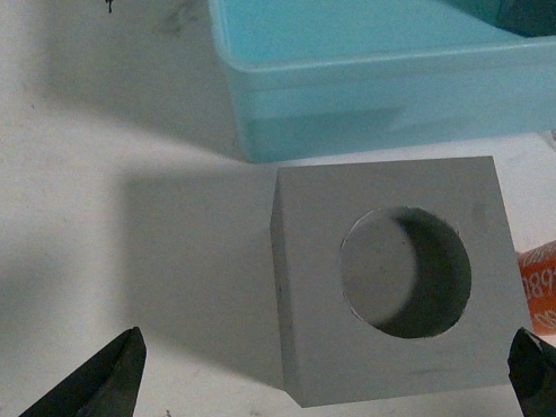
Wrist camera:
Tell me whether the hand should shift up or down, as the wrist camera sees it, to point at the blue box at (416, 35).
Up.

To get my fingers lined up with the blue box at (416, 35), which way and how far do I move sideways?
83 mm right.

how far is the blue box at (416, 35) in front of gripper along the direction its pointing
242 mm.

